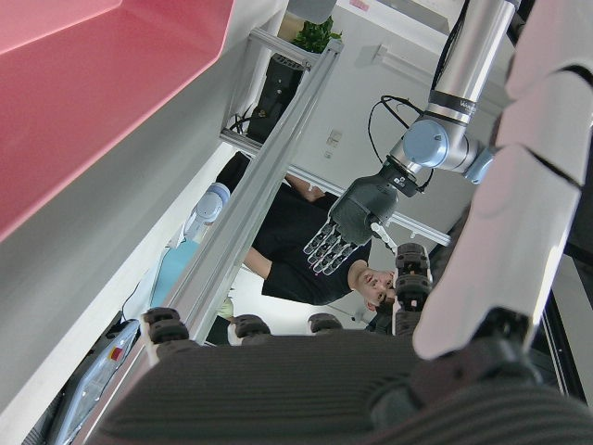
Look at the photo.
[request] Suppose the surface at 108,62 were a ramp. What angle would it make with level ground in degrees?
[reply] 86
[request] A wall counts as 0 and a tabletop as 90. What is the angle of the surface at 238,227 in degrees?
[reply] 5
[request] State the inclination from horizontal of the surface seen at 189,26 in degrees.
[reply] 81
